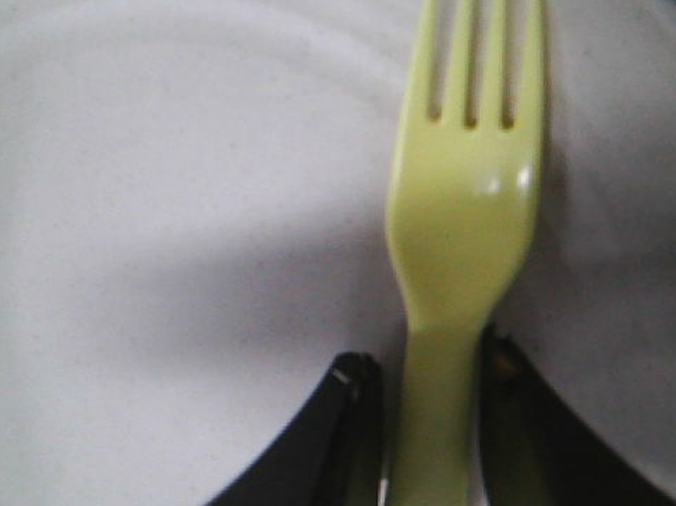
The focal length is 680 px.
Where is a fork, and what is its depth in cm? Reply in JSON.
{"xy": [464, 191], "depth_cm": 11.2}
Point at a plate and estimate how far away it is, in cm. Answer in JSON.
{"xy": [191, 62], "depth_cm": 12.4}
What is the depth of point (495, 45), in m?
0.111
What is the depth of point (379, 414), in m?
0.111
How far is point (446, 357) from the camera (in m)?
0.114
